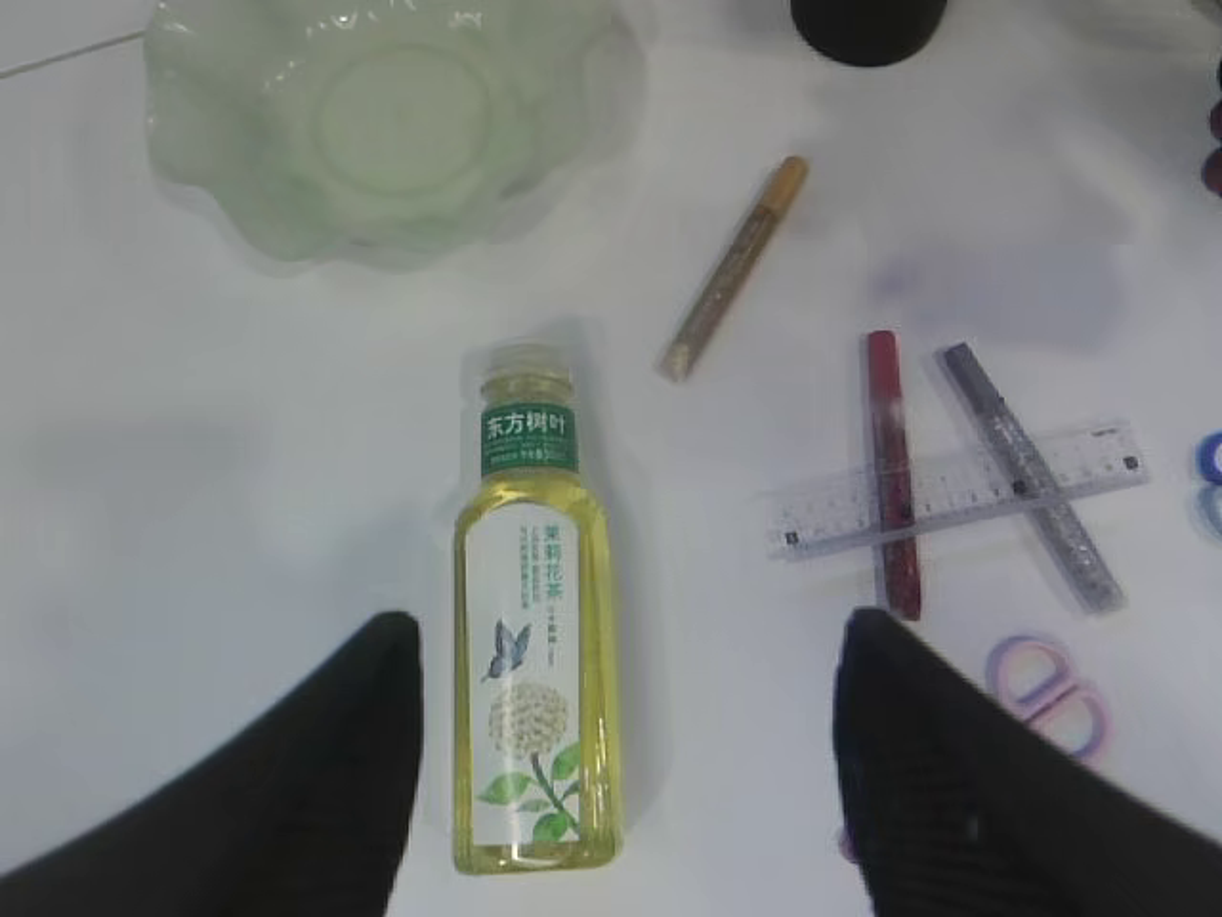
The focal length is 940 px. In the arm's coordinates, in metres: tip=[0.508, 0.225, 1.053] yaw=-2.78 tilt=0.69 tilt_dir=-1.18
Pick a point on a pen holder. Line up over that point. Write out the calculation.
Pen holder: pixel (869, 29)
Going straight down, the gripper lands at: (635, 719)
Error right in the image: about 0.117 m
Error up in the image: about 0.331 m
Image right, in the arm's axes = (cos(yaw), sin(yaw)) = (cos(-2.78), sin(-2.78)) = (-0.935, -0.354)
Image up, in the arm's axes = (-sin(yaw), cos(yaw)) = (0.354, -0.935)
Move = error right * image right + error up * image up = 0.117 * (-0.935, -0.354) + 0.331 * (0.354, -0.935) = (0.008, -0.351) m
New position = tip + move = (0.508, 0.225) + (0.008, -0.351) = (0.516, -0.126) m
Length of the move = sqrt(0.008^2 + (-0.351)^2) = 0.351 m
Lined up already (within 0.02 m)? 0.351 >= 0.02, so no
